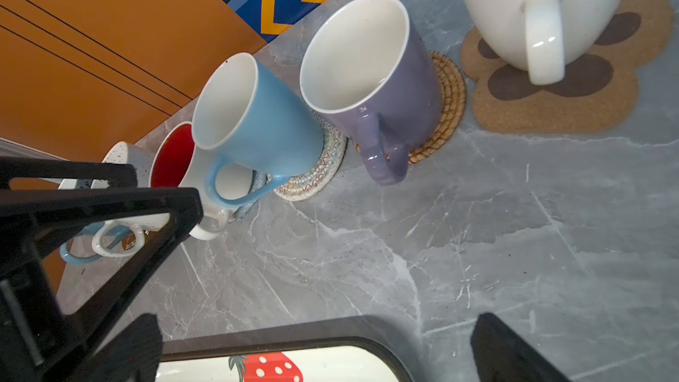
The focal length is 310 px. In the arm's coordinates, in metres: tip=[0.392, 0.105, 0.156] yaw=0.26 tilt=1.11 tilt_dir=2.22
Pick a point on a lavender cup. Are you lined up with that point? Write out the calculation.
Lavender cup: pixel (372, 62)
Where the gripper would land if lowered vertically: (453, 332)
Offset right in the picture ≈ -0.014 m
Offset up in the picture ≈ 0.187 m
Picture right, in the arm's axes = (cos(yaw), sin(yaw)) = (cos(0.26), sin(0.26)) = (0.966, 0.257)
Picture up, in the arm's axes = (-sin(yaw), cos(yaw)) = (-0.257, 0.966)
Move = offset right × picture right + offset up × picture up = -0.014 × (0.966, 0.257) + 0.187 × (-0.257, 0.966) = (-0.062, 0.177) m
Target = tip + move = (0.392, 0.105) + (-0.062, 0.177) = (0.330, 0.282) m
Distance to move = √((-0.062)² + 0.177²) = 0.188 m
Lined up (within 0.02 m)? 0.188 ≥ 0.02, so no
